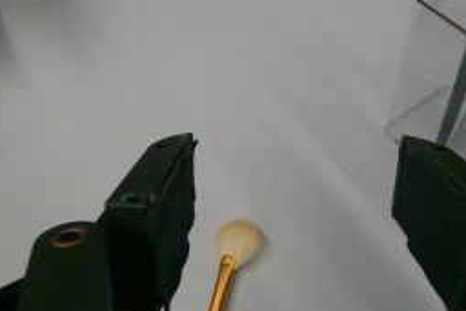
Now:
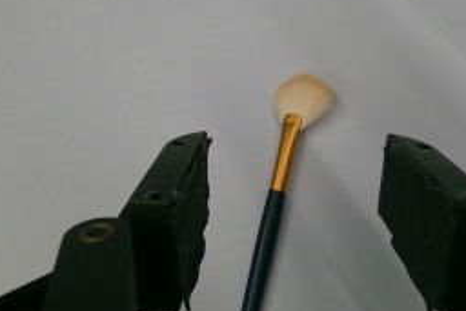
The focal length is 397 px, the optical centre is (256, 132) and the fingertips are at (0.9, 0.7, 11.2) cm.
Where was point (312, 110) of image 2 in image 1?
[244, 251]
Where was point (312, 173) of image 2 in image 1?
[242, 309]
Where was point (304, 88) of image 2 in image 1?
[239, 232]
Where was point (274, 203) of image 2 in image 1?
out of view
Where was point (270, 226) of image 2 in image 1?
out of view
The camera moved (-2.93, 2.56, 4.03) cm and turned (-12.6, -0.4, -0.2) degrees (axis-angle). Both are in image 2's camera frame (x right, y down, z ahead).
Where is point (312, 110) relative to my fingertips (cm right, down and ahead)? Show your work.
Match in image 1: (244, 251)
Lens distortion: small
Without the rotation = (244, 251) rotated by (12.6, 0.4, 0.2) degrees = (247, 160)
Shift in x = 247 - 312 = -65 px
Pixels from centre = 247 - 256 = -9 px
Depth = (focal length · move right - pixels from centre · move ahead) / shift = (397 · (-2.93) - (-9) · 4.03) / (-65) = (-1163.21 - (-36.27)) / (-65) = -1126.94 / (-65) = 17.3 cm
Right of the camera = (x - centre x) · depth / focal length = (312 - 256) · 17.3 / 397 = 2.4 cm
Down from the camera = (y - centre y) · depth / focal length = (110 - 132) · 17.3 / 397 = -1.0 cm
Offset = (right, down, depth) - fingertips = (2.4, -1.0, 17.3) - (0.9, 0.7, 11.2) = (1.5, -1.7, 6.1) cm
Between the fingers? no
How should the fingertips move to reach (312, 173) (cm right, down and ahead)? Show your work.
Match in image 1: (242, 309)
Lens distortion: small
Without the rotation = (242, 309) rotated by (12.6, 0.4, 0.2) degrees = (245, 212)
Shift in x = 245 - 312 = -67 px
Pixels from centre = 245 - 256 = -11 px
Depth = (focal length · move right - pixels from centre · move ahead) / shift = (397 · (-2.93) - (-11) · 4.03) / (-67) = (-1163.21 - (-44.33)) / (-67) = -1118.88 / (-67) = 16.7 cm
Right of the camera = (x - centre x) · depth / focal length = (312 - 256) · 16.7 / 397 = 2.4 cm
Down from the camera = (y - centre y) · depth / focal length = (173 - 132) · 16.7 / 397 = 1.7 cm
Offset = (right, down, depth) - fingertips = (2.4, 1.7, 16.7) - (0.9, 0.7, 11.2) = (1.5, 1.0, 5.5) cm
Between the fingers? no
